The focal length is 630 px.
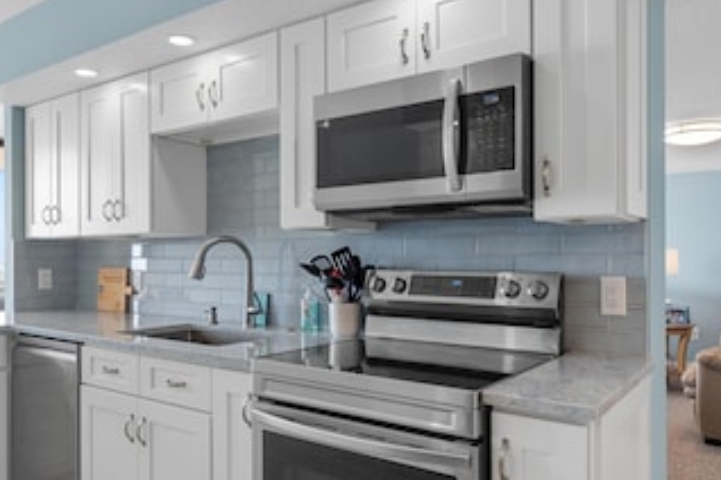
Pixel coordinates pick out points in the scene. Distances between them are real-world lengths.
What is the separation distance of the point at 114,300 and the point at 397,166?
7.53 feet

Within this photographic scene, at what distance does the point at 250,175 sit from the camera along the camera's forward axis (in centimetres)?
306

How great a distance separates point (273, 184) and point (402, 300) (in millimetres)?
972

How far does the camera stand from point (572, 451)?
4.42ft

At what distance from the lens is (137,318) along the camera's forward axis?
3339mm

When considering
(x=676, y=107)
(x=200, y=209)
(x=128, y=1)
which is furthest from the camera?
(x=676, y=107)

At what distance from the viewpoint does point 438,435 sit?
1512mm

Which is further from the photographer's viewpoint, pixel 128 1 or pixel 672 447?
pixel 672 447

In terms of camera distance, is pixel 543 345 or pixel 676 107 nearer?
pixel 543 345

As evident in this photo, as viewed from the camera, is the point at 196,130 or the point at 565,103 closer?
the point at 565,103

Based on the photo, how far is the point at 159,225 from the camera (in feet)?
9.88

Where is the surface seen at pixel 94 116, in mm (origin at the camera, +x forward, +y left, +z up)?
(3282, 1352, 626)

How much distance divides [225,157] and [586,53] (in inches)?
76.9

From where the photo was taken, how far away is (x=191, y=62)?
9.13ft

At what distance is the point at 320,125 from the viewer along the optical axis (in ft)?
7.23

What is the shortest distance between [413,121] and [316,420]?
95cm

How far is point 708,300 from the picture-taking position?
6.61 metres

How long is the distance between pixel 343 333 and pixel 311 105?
87 cm

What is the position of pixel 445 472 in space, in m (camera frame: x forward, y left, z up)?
(1.49, -0.21, -0.56)

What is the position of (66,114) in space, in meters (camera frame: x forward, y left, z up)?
(3.43, 1.55, 0.66)

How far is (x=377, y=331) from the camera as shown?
2385mm

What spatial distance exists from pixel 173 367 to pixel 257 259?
83 centimetres

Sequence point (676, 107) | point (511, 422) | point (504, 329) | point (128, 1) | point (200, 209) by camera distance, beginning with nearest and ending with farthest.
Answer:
1. point (511, 422)
2. point (504, 329)
3. point (128, 1)
4. point (200, 209)
5. point (676, 107)
